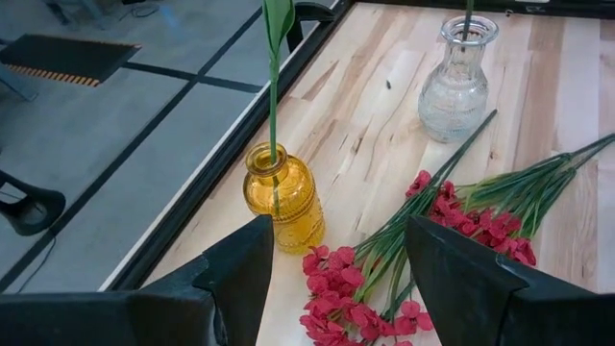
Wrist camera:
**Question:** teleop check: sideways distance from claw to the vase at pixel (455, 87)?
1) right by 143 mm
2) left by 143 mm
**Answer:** 1) right by 143 mm

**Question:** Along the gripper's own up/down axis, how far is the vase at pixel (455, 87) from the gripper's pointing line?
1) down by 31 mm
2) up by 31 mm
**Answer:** 2) up by 31 mm

